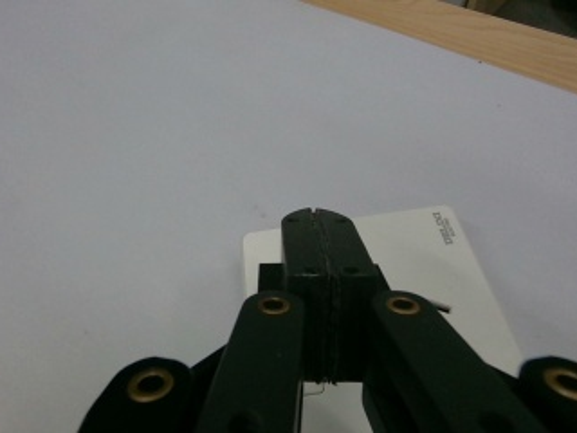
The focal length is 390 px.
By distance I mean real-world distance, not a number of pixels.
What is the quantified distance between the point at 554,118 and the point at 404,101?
7.9 cm

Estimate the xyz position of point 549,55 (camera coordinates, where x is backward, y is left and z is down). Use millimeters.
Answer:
(-281, -185, -115)

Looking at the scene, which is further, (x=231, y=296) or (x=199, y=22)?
(x=199, y=22)

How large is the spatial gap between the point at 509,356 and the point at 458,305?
0.066 feet

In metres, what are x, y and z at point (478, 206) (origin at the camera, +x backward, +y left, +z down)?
(-0.185, -0.089, -0.005)

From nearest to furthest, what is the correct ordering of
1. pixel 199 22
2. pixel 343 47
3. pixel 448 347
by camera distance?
1. pixel 448 347
2. pixel 343 47
3. pixel 199 22

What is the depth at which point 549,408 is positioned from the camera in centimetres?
5.6

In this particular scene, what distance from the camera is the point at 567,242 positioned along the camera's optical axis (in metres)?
0.172

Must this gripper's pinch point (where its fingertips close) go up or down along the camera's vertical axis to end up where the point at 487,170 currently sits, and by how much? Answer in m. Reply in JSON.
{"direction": "up", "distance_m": 0.029}

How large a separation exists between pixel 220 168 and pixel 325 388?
0.454 ft

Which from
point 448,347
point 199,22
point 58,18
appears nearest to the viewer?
point 448,347

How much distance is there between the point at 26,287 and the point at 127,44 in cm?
20.4

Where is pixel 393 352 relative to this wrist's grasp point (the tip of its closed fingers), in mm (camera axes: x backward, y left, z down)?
(50, -11, 15)

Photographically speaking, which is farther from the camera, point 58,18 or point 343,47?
point 58,18

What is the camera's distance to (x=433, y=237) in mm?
148

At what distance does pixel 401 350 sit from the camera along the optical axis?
0.061 m

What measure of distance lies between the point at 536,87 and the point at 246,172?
6.96 inches

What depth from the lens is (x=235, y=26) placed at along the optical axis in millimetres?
299

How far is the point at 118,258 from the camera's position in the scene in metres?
0.181

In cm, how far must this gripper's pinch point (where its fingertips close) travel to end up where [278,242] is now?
4.2

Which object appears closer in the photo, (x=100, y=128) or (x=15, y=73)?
(x=100, y=128)

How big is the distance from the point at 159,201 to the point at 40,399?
99 millimetres

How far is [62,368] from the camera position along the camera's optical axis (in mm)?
152

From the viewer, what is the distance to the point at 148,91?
0.258 m

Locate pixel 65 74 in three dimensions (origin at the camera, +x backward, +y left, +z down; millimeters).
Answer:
(-277, 161, -102)

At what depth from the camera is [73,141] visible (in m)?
0.233

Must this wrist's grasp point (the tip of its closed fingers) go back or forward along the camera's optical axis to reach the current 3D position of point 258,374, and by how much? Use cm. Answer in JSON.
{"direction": "back", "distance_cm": 5.7}
